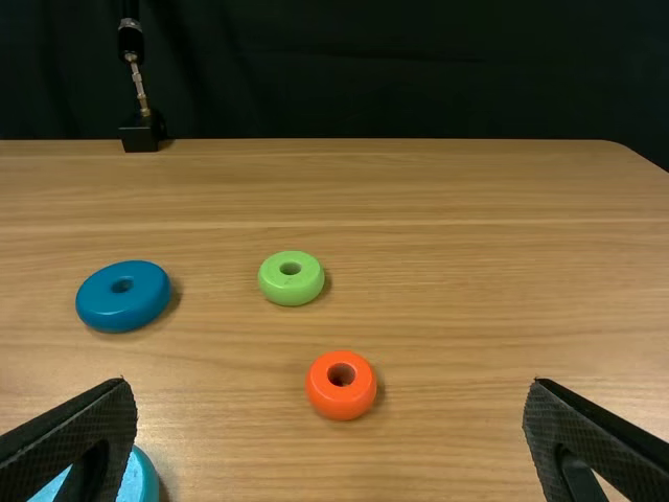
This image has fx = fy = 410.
Query: How much distance separates the camera from pixel (420, 442)?
(A) 9 inches
(B) 19 inches
Result: (A)
Query: Between pixel (29, 153) and pixel (379, 459), what's the distance?
(A) 14 inches
(B) 9 inches
(C) 24 inches
(D) 39 inches
Result: (C)
Query: Which of pixel (159, 417) and pixel (29, 153) is the camera farther from?
(A) pixel (29, 153)
(B) pixel (159, 417)
Result: (A)
